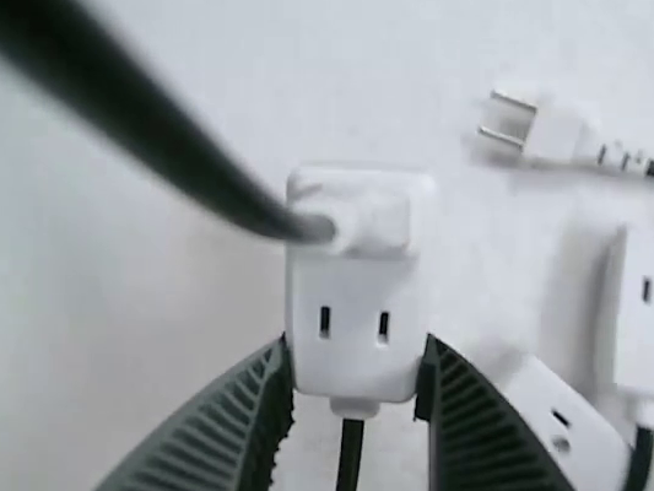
- the white outlet socket at (351, 328)–the loose plug at (540, 130) distance: 0.102 m.
- the point at (621, 69)–the point at (16, 416) distance: 0.265 m.
- the point at (194, 60)–the point at (540, 64) distance: 0.128 m.
